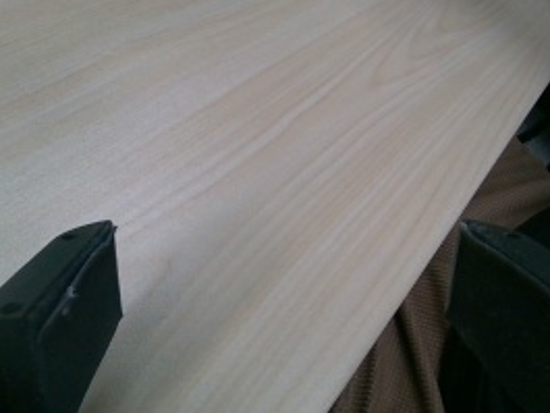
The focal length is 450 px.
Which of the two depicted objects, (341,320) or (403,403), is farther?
(403,403)

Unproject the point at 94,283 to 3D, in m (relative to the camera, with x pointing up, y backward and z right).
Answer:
(-0.014, -0.082, -0.034)

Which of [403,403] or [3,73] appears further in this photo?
[403,403]

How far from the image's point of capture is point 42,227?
0.132 meters

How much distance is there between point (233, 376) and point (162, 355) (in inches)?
0.89

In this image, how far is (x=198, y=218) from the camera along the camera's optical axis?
0.510ft

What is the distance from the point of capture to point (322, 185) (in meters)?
0.186

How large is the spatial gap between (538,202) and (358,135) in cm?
19.3

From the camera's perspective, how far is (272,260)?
16.0 cm

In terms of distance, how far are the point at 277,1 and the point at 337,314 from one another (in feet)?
0.522

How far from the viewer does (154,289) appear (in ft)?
0.453

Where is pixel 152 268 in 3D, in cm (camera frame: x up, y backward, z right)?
(-2.0, -14.1, -3.9)

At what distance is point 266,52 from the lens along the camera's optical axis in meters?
0.209

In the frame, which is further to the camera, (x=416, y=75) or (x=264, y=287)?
(x=416, y=75)

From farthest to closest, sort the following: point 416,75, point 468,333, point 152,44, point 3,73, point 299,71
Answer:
point 416,75
point 299,71
point 152,44
point 3,73
point 468,333

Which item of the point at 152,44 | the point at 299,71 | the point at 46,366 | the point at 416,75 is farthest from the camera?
the point at 416,75

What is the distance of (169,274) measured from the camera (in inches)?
5.60

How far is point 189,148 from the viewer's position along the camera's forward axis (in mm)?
168

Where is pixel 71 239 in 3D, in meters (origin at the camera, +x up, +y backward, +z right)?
(-0.007, -0.086, -0.040)

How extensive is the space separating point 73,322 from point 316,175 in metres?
0.129

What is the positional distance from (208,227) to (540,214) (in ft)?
0.882

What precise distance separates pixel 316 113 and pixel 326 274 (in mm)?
76

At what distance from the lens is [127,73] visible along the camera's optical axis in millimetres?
171
